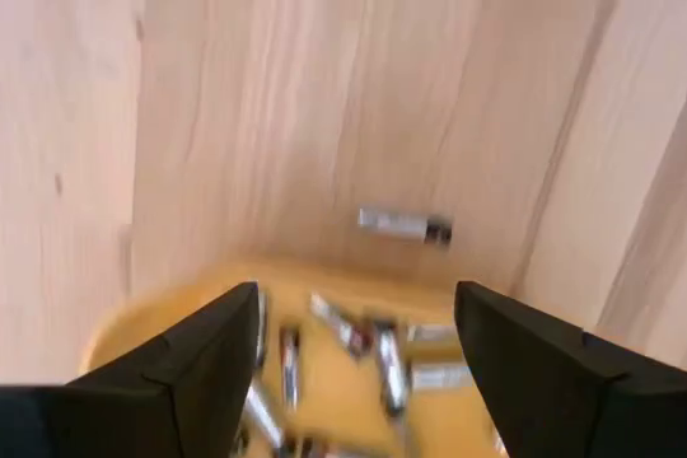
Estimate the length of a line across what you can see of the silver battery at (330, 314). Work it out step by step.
True span ≈ 3.9 cm
Opposite edges: (311, 295), (367, 351)
Apparent span = √((367 - 311)² + (351 - 295)²) = 79 px
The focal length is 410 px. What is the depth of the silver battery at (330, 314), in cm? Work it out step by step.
Distance from the camera = focal length · true span / apparent span = 410 · 3.9 / 79 = 20.2 cm
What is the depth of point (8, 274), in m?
0.199
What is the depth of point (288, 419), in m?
0.211
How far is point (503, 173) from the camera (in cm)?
17.4
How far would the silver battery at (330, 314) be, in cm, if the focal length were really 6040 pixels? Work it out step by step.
Distance from the camera = focal length · true span / apparent span = 6040 · 3.9 / 79 = 298.2 cm
